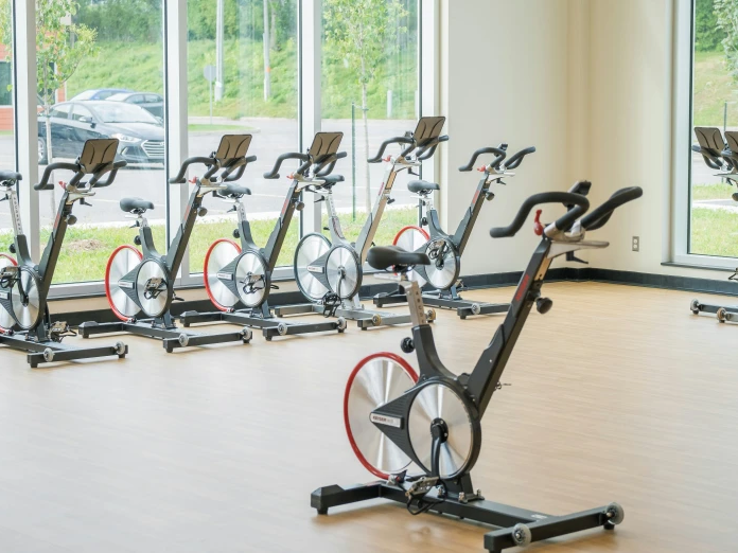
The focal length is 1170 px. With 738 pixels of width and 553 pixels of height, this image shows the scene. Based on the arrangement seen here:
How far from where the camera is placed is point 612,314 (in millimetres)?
8940

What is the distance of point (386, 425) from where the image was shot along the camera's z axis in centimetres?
393

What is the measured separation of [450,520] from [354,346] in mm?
3682

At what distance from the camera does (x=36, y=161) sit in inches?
323

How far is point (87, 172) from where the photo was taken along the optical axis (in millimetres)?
7157

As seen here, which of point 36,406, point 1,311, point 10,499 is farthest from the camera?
point 1,311

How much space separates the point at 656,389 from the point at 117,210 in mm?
4506

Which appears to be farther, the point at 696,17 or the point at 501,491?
the point at 696,17

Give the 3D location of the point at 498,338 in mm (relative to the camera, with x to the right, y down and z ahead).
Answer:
(401, 191, 3613)

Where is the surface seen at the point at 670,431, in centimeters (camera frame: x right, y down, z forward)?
(133, 68, 515)

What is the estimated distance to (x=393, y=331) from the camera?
8.17m

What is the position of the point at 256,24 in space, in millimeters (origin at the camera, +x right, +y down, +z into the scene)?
(-910, -2030, 9469)

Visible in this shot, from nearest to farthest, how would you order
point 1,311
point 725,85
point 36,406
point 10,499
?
point 10,499, point 36,406, point 1,311, point 725,85

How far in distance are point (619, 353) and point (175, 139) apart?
380cm

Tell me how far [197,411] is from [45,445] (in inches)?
34.2

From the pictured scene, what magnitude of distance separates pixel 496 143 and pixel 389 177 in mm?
2289

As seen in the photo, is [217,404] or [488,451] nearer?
[488,451]

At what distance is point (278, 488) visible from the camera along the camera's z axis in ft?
14.0

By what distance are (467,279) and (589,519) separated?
681 cm

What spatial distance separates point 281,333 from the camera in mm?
7893

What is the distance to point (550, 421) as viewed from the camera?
5378mm

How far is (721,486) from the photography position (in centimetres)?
426

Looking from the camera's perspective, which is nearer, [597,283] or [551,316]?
[551,316]
